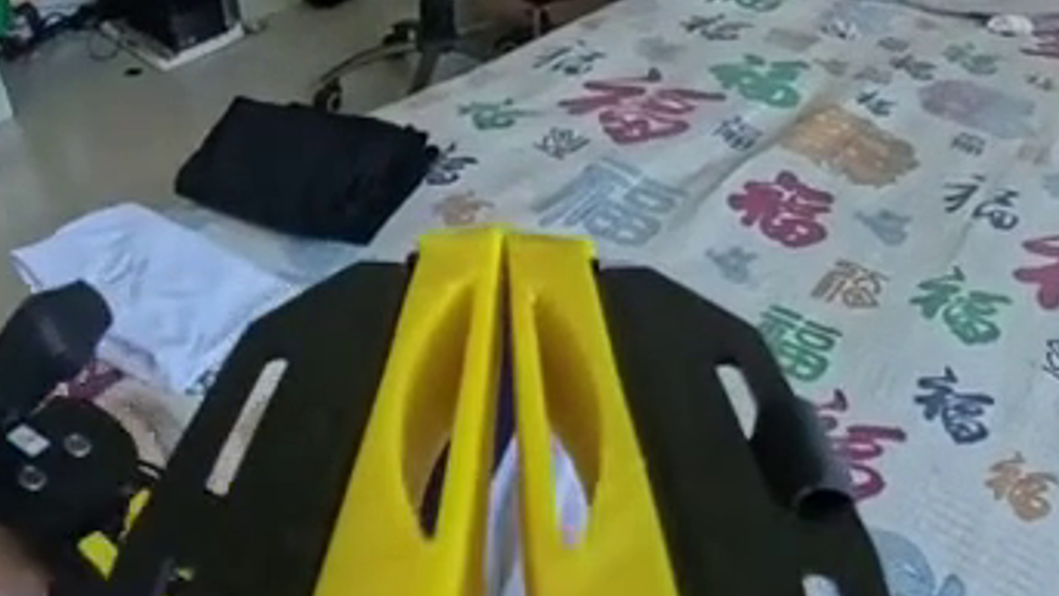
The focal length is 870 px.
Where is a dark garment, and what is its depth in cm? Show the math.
Location: (279, 168)
Edges: (197, 154), (416, 191)
Size in pixels = √((416 − 197)² + (191 − 154)²) = 222 px
Real size ≈ 27.2 cm
Depth = focal length × real size / size in pixels = 870 × 27.2 / 222 = 106.6 cm
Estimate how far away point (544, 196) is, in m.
1.01
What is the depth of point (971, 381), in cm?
75.3
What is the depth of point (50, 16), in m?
2.45
